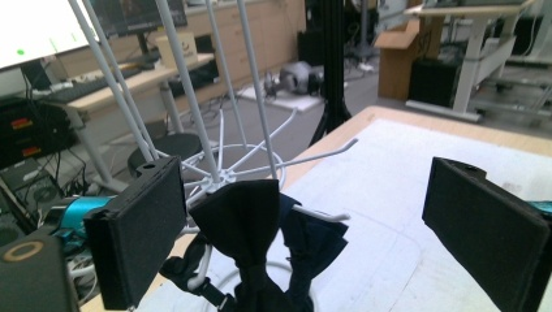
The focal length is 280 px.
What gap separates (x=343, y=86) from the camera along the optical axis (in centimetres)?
155.0

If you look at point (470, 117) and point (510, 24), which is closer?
point (470, 117)

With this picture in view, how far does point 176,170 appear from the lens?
9.0 centimetres

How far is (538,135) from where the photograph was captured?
5.464 feet

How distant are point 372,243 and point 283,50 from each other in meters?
3.212

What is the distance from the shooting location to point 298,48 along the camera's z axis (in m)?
3.289

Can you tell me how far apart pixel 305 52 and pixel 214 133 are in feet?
5.411

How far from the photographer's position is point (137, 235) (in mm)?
65

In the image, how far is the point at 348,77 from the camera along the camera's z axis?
2974 millimetres

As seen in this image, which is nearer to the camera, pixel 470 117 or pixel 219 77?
pixel 470 117

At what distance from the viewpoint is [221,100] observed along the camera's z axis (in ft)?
9.189

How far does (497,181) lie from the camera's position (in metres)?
0.467

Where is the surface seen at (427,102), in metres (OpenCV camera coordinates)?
(1.136, -0.405, 2.111)

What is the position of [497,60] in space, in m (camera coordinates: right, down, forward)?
(1.599, -0.689, 2.021)

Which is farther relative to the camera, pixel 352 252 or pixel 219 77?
pixel 219 77

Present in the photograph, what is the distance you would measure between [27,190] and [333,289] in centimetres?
148.7

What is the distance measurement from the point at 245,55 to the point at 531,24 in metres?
2.638

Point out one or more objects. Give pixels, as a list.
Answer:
- bow tie (244, 234)
